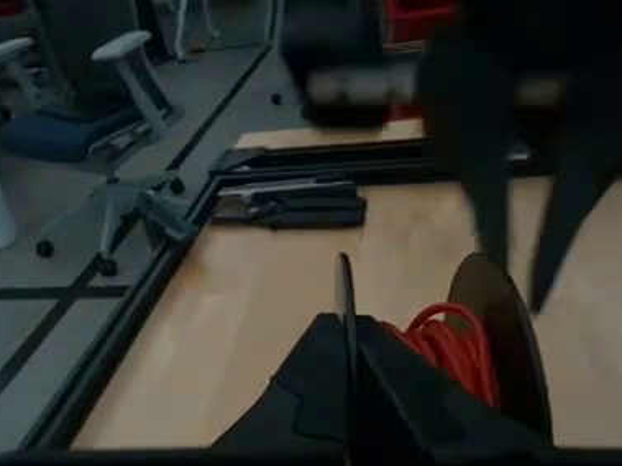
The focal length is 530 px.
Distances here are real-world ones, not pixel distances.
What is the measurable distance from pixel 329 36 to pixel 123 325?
30.2 centimetres

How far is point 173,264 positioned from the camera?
491mm

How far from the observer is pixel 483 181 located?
16.4 centimetres

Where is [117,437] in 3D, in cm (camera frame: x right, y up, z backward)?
(-12.6, -13.3, -33.8)

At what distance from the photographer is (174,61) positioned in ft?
15.070

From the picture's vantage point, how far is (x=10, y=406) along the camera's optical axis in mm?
1440

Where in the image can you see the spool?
(343, 302)

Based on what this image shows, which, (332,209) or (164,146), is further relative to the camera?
(164,146)

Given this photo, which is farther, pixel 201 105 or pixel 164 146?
pixel 201 105

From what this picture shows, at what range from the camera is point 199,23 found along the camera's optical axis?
489.1 centimetres

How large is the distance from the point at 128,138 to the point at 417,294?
5.666 ft

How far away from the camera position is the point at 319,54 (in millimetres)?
194

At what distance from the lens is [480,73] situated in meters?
0.173

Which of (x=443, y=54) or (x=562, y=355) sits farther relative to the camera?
(x=562, y=355)

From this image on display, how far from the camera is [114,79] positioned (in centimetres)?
187.7

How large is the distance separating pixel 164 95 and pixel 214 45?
3.096 m

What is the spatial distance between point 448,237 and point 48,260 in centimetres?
199.6

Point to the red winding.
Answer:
[452,350]

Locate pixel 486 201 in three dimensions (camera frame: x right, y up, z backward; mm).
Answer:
(53, 10, -162)
